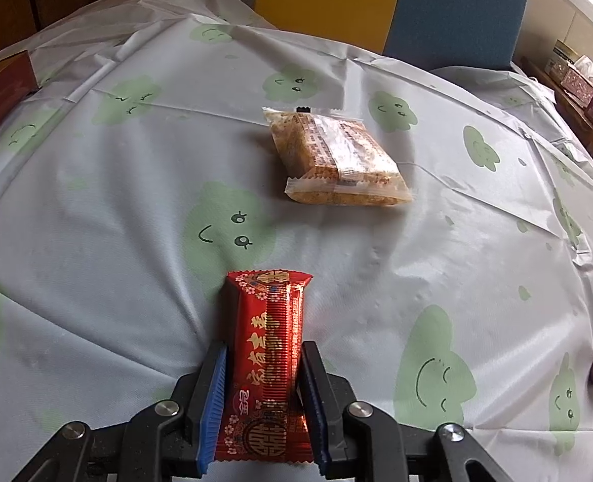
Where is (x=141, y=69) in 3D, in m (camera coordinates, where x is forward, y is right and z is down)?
(0.223, -0.133, -0.158)

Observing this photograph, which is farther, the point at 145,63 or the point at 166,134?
the point at 145,63

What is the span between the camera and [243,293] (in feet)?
0.387

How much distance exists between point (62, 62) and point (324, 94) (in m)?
0.317

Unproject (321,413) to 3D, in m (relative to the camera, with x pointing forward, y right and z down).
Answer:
(0.078, 0.008, 0.048)

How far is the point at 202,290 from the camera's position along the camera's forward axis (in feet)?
0.423

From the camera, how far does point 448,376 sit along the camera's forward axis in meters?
0.125

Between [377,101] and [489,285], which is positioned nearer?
[489,285]

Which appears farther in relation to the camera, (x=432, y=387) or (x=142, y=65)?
(x=142, y=65)

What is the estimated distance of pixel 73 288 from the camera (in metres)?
0.115

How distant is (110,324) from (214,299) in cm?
4.7

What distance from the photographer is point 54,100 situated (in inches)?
7.81

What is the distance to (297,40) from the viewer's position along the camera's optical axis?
1.018 ft

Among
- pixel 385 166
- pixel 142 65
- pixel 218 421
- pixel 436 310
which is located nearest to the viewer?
pixel 218 421

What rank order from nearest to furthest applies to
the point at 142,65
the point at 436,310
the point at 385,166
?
1. the point at 436,310
2. the point at 385,166
3. the point at 142,65

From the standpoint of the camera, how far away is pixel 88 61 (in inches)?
9.32

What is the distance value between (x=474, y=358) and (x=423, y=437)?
84mm

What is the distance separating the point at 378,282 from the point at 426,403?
0.063m

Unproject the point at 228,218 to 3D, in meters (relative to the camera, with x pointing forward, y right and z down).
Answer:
(0.153, -0.034, -0.011)

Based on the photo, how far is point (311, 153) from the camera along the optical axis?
6.31 inches

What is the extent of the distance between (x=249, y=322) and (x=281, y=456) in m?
0.052

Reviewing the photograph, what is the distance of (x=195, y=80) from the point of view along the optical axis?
229 mm

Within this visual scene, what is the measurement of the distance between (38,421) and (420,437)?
14.2 cm
